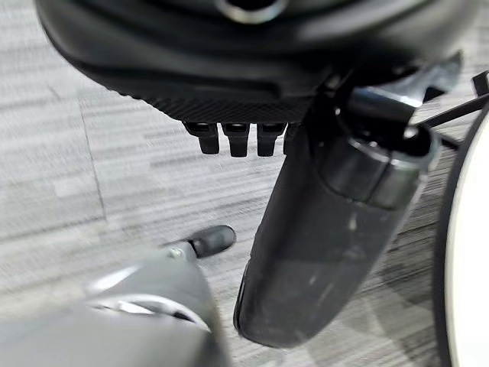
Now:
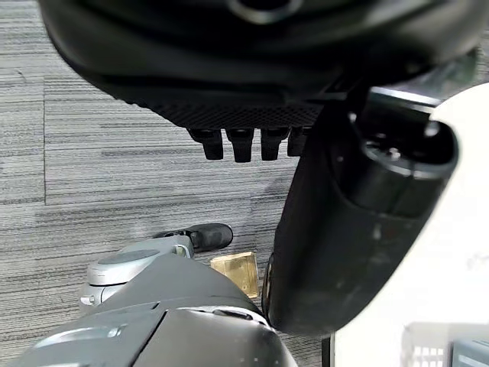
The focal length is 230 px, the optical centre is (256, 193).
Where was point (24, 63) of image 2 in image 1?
[54, 78]
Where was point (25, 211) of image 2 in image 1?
[86, 230]
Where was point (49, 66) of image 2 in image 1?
[80, 79]
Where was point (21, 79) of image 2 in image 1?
[53, 95]
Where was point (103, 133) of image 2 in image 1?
[148, 144]
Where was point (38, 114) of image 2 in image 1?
[79, 131]
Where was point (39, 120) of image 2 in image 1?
[81, 137]
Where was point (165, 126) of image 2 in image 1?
hidden
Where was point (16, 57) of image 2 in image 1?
[42, 73]
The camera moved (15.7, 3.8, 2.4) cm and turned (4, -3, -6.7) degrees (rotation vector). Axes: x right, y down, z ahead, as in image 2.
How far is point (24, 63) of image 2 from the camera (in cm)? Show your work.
In image 1: (54, 78)
Lens distortion: too large to triangulate
Estimated depth ≈ 55.8 cm
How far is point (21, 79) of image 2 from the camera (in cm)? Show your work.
In image 1: (53, 95)
Lens distortion: too large to triangulate
Estimated depth ≈ 55.2 cm
